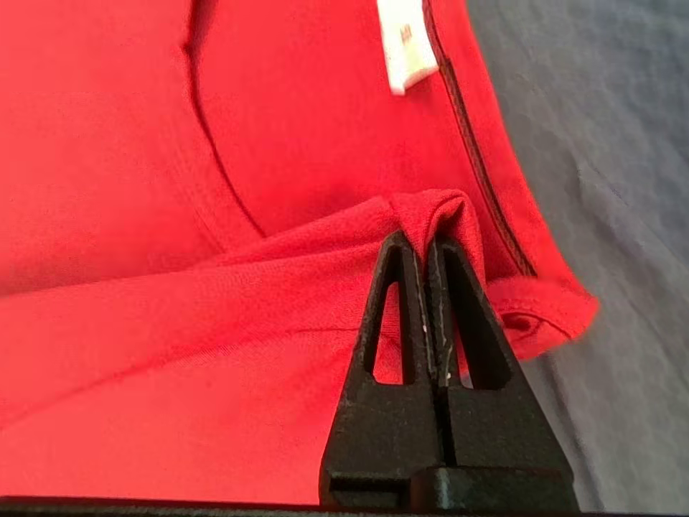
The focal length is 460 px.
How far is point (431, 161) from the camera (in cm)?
13.8
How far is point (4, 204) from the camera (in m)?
0.178
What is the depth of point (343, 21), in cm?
13.6
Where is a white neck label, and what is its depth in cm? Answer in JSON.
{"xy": [405, 46], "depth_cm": 13.1}
